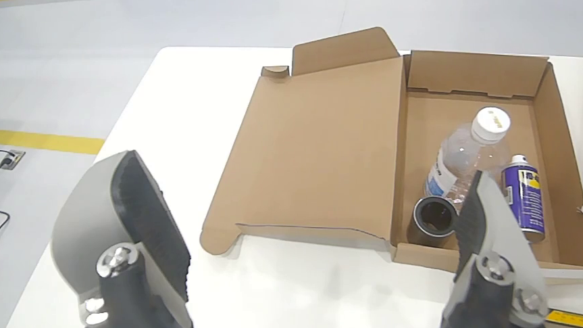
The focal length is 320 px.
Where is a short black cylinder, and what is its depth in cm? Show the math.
Pixel: (432, 223)
Endpoints: (427, 245), (438, 197)
Span in pixels = √((438 - 427)² + (245 - 197)²) = 49 px
Actual span ≈ 5.7 cm
Distance = focal length × actual span / span in pixels = 320 × 5.7 / 49 = 37.2 cm
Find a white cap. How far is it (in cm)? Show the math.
Pixel: (492, 122)
Endpoints: (480, 141), (500, 108)
Span in pixels = √((500 - 480)² + (141 - 108)²) = 39 px
Actual span ≈ 3.5 cm
Distance = focal length × actual span / span in pixels = 320 × 3.5 / 39 = 28.7 cm
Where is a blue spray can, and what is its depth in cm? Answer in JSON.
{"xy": [522, 186], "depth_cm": 39.9}
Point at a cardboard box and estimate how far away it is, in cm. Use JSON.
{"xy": [339, 139], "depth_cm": 47.2}
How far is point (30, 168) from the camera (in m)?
1.618
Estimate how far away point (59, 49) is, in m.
2.231
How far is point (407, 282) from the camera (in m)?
0.400
